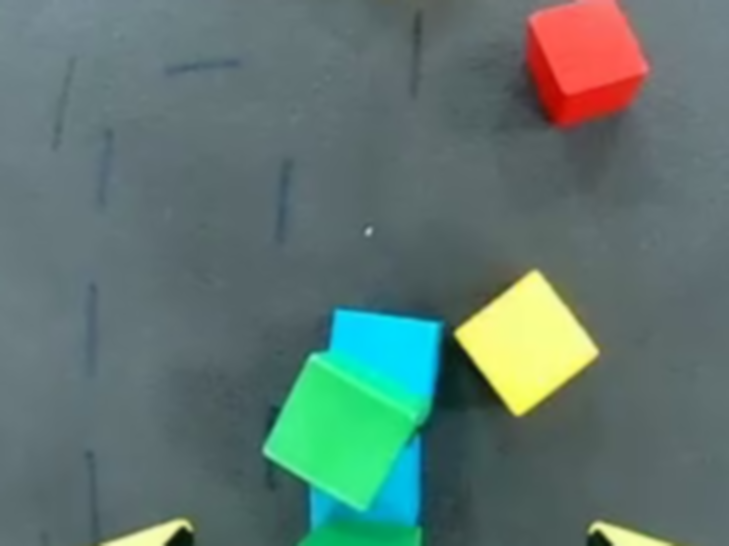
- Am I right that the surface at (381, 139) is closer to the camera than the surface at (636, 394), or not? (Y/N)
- N
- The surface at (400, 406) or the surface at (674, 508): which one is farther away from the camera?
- Comparing the surface at (400, 406) with the surface at (674, 508), the object at greater depth is the surface at (674, 508).
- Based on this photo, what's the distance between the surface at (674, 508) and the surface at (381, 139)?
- The vector from the surface at (674, 508) to the surface at (381, 139) has a length of 16.6 cm.
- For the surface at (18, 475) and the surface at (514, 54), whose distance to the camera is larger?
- Depth comparison of the surface at (18, 475) and the surface at (514, 54): the farther is the surface at (18, 475).
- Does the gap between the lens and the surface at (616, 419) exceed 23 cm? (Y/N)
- N
